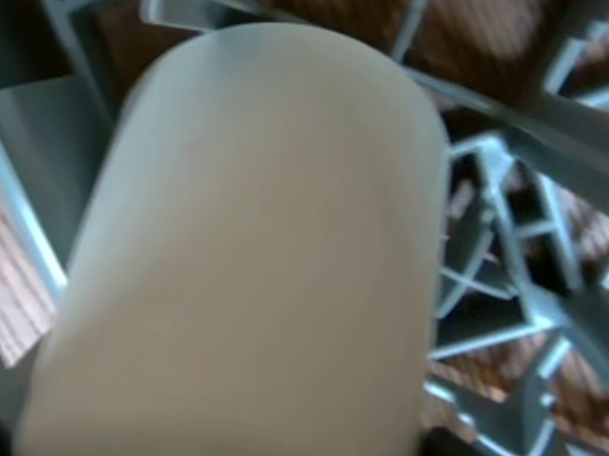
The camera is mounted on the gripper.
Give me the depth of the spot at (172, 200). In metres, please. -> 0.091 m
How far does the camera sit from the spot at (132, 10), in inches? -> 6.6 in
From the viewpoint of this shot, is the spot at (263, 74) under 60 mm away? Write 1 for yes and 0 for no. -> 0
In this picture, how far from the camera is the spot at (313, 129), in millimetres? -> 99 mm
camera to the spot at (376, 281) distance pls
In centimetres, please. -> 9.1 cm
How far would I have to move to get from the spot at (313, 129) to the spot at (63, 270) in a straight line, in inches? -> 2.5 in
